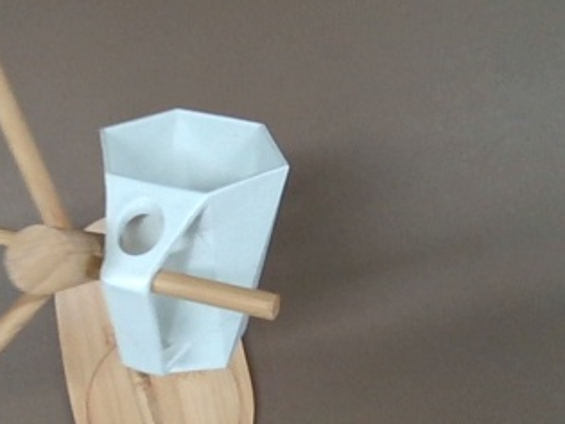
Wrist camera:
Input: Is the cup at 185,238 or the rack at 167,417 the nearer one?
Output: It's the cup.
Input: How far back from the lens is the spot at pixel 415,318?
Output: 0.543 m or so.
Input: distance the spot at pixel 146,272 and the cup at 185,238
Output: My estimate is 0.022 m.
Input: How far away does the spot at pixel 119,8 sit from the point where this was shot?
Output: 0.532 m from the camera.
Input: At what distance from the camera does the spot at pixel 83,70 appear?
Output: Around 0.527 m.
